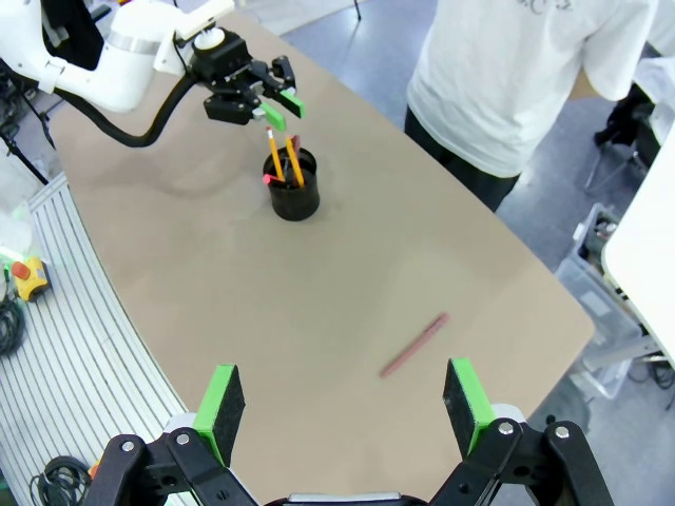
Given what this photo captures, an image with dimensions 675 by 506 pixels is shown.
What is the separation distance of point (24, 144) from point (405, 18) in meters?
2.781

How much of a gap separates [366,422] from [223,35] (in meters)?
0.574

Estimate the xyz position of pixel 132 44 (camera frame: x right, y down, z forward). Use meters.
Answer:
(-0.277, -0.295, 0.407)

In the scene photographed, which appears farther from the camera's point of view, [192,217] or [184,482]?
[192,217]

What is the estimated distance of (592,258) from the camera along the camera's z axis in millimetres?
1441

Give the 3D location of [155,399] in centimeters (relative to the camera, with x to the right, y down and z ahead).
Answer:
(-35.4, 26.6, 65.9)

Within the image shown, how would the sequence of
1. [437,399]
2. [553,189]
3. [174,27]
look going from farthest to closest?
1. [553,189]
2. [437,399]
3. [174,27]

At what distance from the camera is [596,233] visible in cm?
140.0

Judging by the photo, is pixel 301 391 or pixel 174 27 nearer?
pixel 174 27

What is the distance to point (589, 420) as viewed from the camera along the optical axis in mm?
1327

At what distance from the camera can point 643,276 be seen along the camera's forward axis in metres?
0.595

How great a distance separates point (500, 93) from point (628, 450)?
172.4 cm

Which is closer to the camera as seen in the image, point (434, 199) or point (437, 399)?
point (437, 399)

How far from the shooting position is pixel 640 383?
138.2cm

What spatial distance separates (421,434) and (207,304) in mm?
387

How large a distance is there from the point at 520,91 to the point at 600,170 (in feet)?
5.445

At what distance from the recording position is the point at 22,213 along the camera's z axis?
79.4 centimetres

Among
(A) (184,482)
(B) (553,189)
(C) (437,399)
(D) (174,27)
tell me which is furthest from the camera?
(B) (553,189)

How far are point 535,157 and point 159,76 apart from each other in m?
1.803

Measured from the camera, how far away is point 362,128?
71.3 centimetres

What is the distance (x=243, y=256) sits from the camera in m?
0.618

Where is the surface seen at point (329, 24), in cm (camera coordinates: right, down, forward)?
(-5.1, -160.6, 224.6)

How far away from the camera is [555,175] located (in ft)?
5.789
